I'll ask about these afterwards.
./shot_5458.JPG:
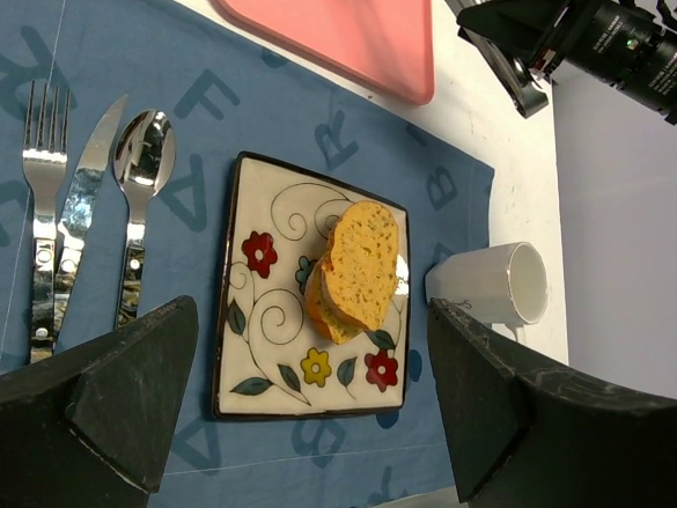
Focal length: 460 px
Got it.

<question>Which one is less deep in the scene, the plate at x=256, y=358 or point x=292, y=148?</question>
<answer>the plate at x=256, y=358</answer>
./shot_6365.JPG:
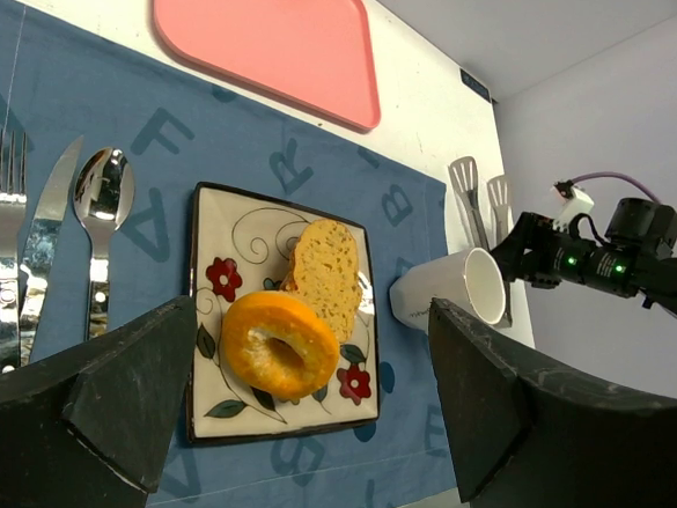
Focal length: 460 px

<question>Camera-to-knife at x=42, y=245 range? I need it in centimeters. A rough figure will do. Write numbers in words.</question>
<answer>thirty centimetres</answer>
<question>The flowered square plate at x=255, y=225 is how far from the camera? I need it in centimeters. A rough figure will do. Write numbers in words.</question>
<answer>forty-two centimetres</answer>
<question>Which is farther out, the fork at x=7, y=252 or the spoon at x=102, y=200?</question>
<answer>the spoon</answer>
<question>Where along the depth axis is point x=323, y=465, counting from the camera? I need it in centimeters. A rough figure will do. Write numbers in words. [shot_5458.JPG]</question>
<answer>forty centimetres</answer>
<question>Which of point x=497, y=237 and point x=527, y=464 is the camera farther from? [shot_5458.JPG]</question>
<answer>point x=497, y=237</answer>
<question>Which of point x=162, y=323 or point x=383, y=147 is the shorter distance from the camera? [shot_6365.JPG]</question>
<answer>point x=162, y=323</answer>
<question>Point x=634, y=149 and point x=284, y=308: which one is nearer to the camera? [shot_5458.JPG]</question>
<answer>point x=284, y=308</answer>
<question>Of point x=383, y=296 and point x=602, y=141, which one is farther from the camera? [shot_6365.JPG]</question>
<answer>point x=602, y=141</answer>
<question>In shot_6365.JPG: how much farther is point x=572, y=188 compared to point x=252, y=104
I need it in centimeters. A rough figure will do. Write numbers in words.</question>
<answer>seventeen centimetres</answer>
